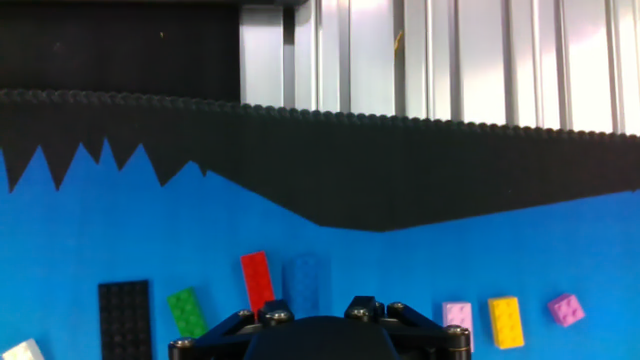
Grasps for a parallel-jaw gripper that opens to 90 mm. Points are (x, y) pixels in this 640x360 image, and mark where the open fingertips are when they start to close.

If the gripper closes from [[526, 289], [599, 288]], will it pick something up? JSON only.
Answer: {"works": false, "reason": "slips"}

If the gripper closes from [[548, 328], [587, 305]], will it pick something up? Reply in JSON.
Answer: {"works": true}

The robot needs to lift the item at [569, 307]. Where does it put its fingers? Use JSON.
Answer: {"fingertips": [[539, 322], [587, 295]]}

